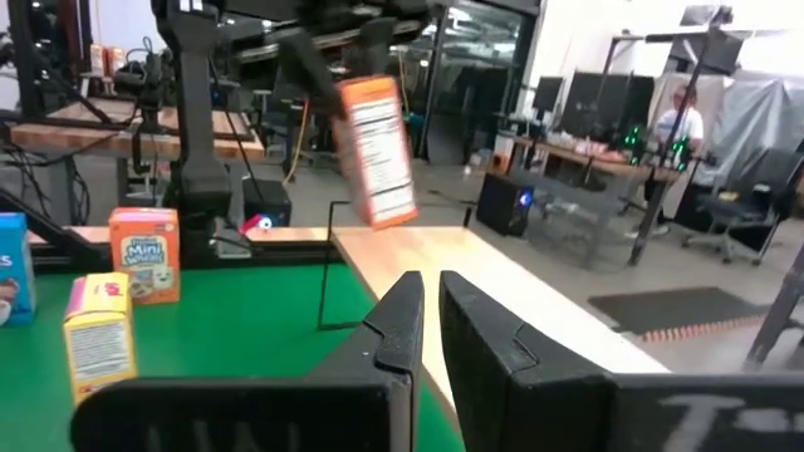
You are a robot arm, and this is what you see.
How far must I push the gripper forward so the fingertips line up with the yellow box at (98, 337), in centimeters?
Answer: 17.1 cm or so.
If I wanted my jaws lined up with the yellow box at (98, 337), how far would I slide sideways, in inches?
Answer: Around 9.8 in left.
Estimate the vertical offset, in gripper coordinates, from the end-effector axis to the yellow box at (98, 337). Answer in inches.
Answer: Shift 5.4 in down.
